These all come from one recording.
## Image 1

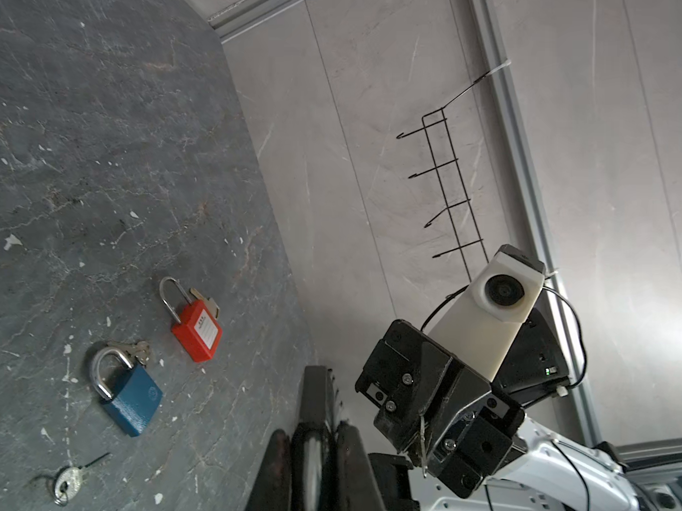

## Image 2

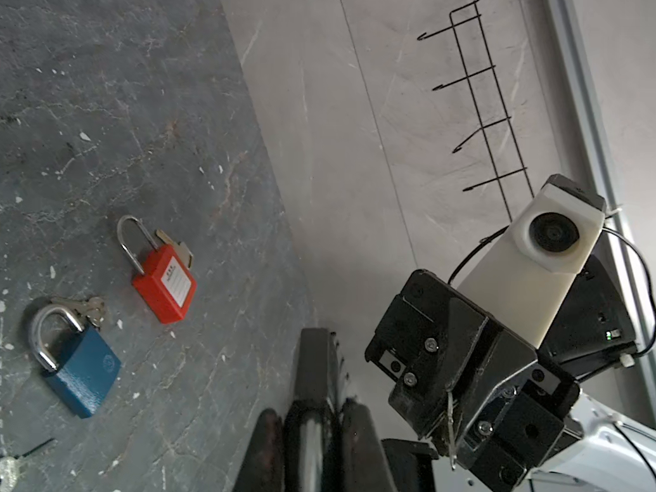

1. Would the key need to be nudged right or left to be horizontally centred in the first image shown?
Right
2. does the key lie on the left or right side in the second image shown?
Left
